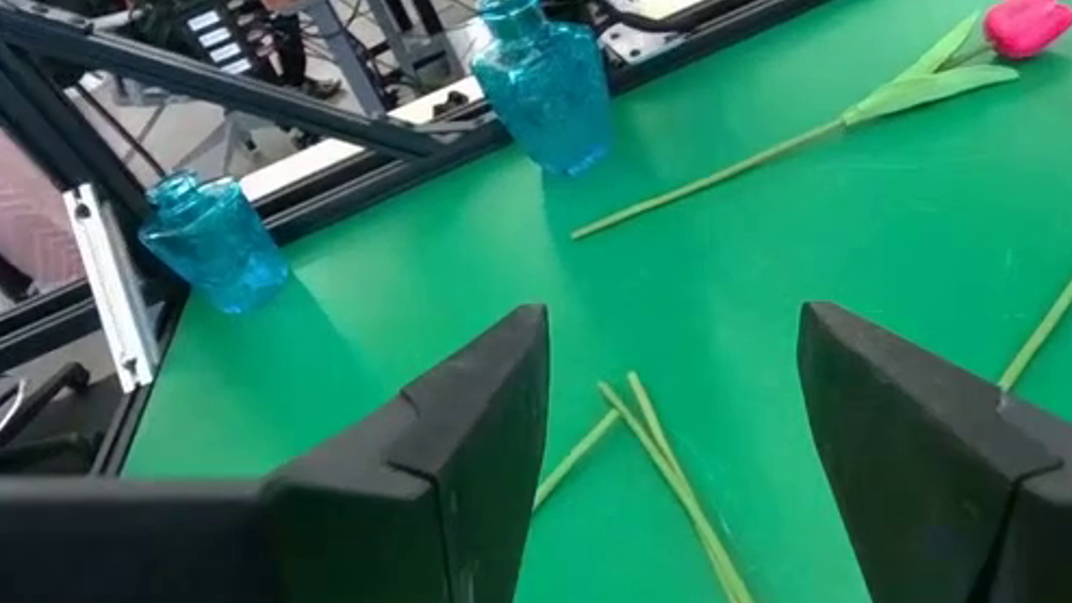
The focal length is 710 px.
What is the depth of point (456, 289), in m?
0.434
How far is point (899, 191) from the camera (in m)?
0.374
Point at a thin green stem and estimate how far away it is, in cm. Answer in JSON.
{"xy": [1062, 306], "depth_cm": 28.3}
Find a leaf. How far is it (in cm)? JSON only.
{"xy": [905, 92], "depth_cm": 42.0}
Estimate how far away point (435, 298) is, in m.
0.434
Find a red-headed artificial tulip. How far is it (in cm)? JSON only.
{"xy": [1027, 22], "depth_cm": 41.3}
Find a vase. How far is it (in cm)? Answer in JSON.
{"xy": [541, 70], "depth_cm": 45.0}
